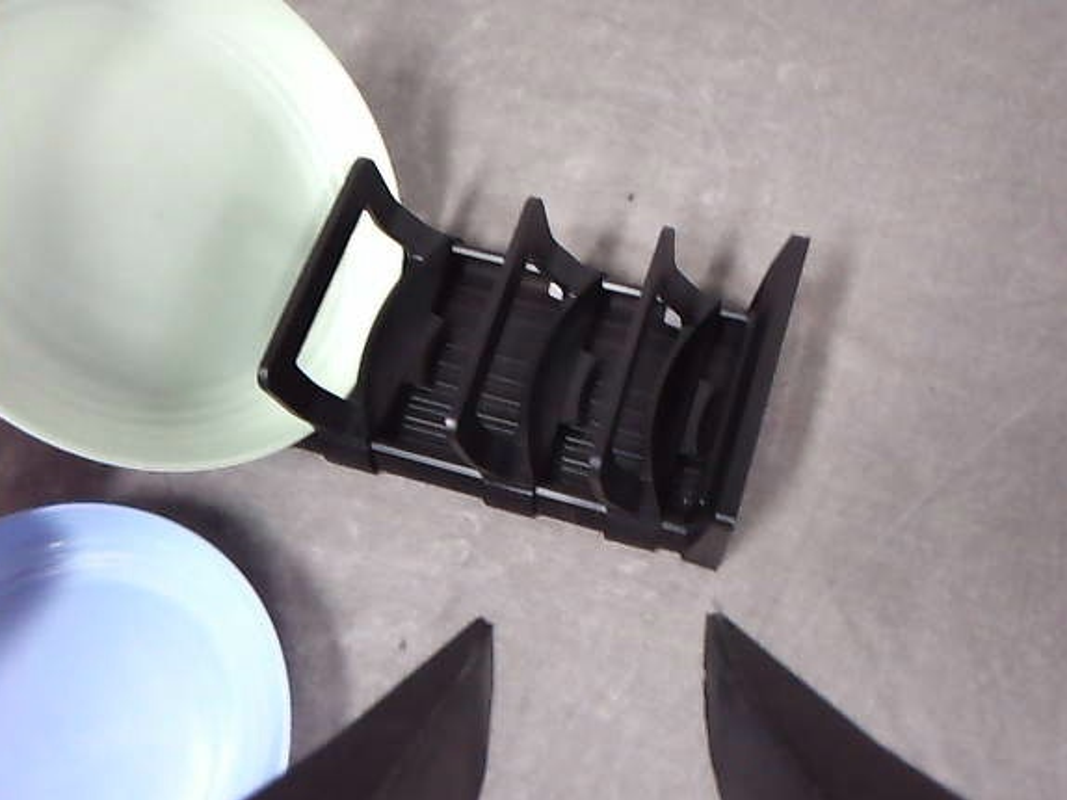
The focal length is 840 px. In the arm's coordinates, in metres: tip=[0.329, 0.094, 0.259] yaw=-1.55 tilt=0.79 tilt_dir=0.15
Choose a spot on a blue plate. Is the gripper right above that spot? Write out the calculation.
Blue plate: at (140, 702)
Where the gripper would land: (658, 748)
Gap right in the picture ≈ -0.214 m
Gap up in the picture ≈ 0.015 m
Picture right, in the arm's axes = (cos(yaw), sin(yaw)) = (cos(-1.55), sin(-1.55)) = (0.021, -1.000)
Picture up, in the arm's axes = (-sin(yaw), cos(yaw)) = (1.000, 0.021)
Move = gap right × picture right + gap up × picture up = -0.214 × (0.021, -1.000) + 0.015 × (1.000, 0.021) = (0.011, 0.214) m
New position = tip + move = (0.329, 0.094) + (0.011, 0.214) = (0.340, 0.308) m
Length of the move = √(0.011² + 0.214²) = 0.214 m
Lined up (within 0.02 m)? 0.214 ≥ 0.02, so no
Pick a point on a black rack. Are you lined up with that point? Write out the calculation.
Black rack: at (528, 382)
Where the gripper would land: (658, 748)
Gap right in the picture ≈ -0.050 m
Gap up in the picture ≈ 0.141 m
Picture right, in the arm's axes = (cos(yaw), sin(yaw)) = (cos(-1.55), sin(-1.55)) = (0.021, -1.000)
Picture up, in the arm's axes = (-sin(yaw), cos(yaw)) = (1.000, 0.021)
Move = gap right × picture right + gap up × picture up = -0.050 × (0.021, -1.000) + 0.141 × (1.000, 0.021) = (0.140, 0.053) m
New position = tip + move = (0.329, 0.094) + (0.140, 0.053) = (0.469, 0.147) m
Length of the move = √(0.140² + 0.053²) = 0.150 m
Lined up (within 0.02 m)? 0.150 ≥ 0.02, so no
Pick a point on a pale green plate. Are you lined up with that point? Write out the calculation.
Pale green plate: at (177, 140)
Where the gripper would land: (658, 748)
Gap right in the picture ≈ -0.188 m
Gap up in the picture ≈ 0.226 m
Picture right, in the arm's axes = (cos(yaw), sin(yaw)) = (cos(-1.55), sin(-1.55)) = (0.021, -1.000)
Picture up, in the arm's axes = (-sin(yaw), cos(yaw)) = (1.000, 0.021)
Move = gap right × picture right + gap up × picture up = -0.188 × (0.021, -1.000) + 0.226 × (1.000, 0.021) = (0.222, 0.193) m
New position = tip + move = (0.329, 0.094) + (0.222, 0.193) = (0.551, 0.287) m
Length of the move = √(0.222² + 0.193²) = 0.294 m
Lined up (within 0.02 m)? 0.294 ≥ 0.02, so no
